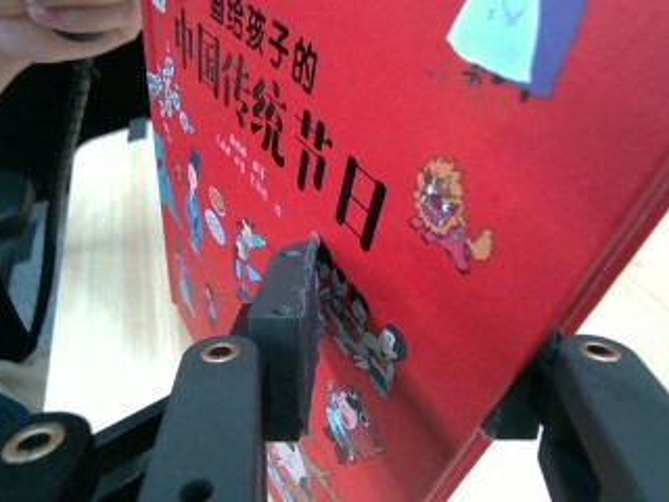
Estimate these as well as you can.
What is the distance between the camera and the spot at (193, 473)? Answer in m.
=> Approx. 0.048 meters
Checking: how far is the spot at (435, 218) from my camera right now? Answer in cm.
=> Approx. 7.2 centimeters
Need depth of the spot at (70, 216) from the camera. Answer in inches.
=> Approx. 17.5 inches
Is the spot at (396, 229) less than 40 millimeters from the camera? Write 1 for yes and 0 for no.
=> 0
